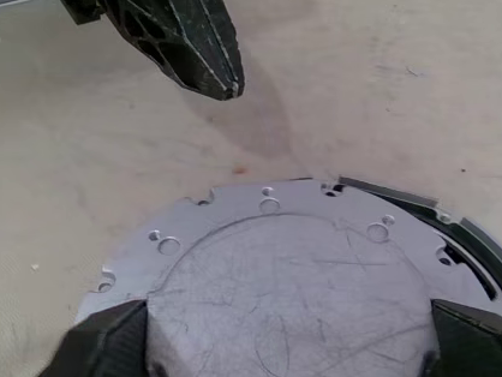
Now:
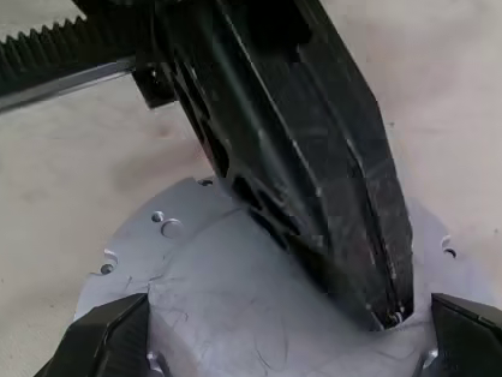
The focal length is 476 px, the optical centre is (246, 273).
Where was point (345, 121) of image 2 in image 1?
moved
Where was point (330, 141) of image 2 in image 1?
moved
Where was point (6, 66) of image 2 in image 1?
moved
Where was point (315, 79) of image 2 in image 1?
moved
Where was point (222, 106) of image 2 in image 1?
moved
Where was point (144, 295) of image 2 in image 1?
on the gripper
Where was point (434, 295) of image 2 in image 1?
on the gripper
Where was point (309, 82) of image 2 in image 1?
moved
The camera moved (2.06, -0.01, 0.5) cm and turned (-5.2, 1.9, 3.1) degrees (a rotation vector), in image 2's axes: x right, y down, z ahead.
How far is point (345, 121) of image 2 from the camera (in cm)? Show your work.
In image 1: it moved, so can't triangulate
Estimated depth ≈ 8.2 cm
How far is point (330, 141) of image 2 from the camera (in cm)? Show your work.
In image 1: it moved, so can't triangulate
Estimated depth ≈ 8.1 cm
